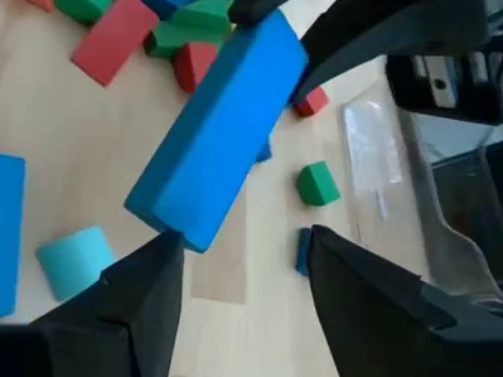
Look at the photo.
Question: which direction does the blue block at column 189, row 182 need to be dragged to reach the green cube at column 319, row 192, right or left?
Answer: Right.

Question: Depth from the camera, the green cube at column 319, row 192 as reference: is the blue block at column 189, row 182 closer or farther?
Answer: Closer.

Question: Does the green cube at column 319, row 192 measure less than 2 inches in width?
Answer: Yes.

